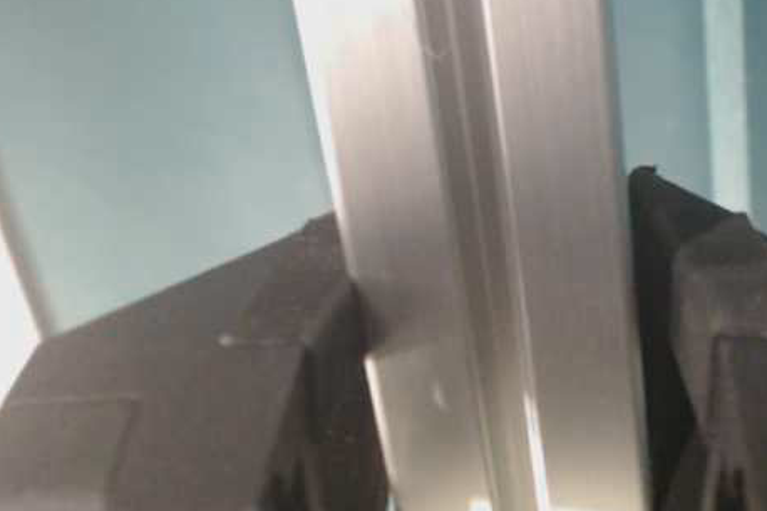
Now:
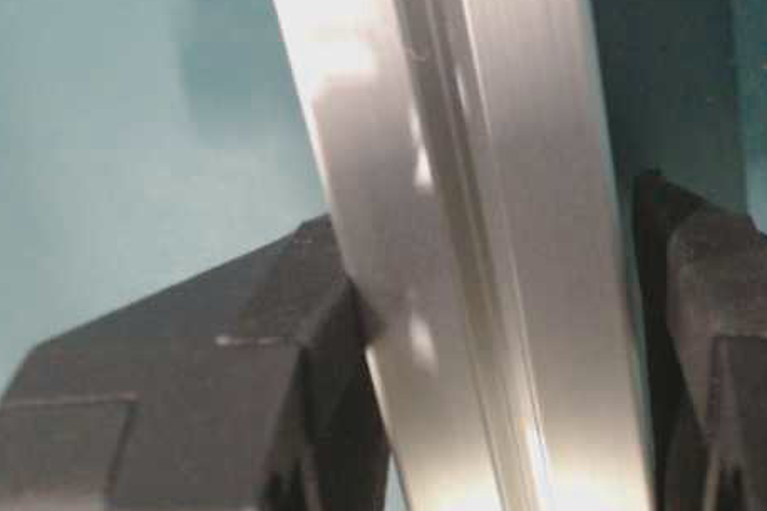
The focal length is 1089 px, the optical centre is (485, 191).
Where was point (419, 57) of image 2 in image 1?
moved
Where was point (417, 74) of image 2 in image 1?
moved
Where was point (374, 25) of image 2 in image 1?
moved
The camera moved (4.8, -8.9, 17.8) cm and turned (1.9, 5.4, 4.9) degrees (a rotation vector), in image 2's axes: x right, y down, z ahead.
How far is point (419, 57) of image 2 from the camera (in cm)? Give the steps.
Match in image 1: it moved, so can't triangulate
Estimated depth ≈ 10.6 cm
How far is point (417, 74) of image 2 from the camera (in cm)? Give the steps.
Match in image 1: it moved, so can't triangulate
Estimated depth ≈ 10.6 cm
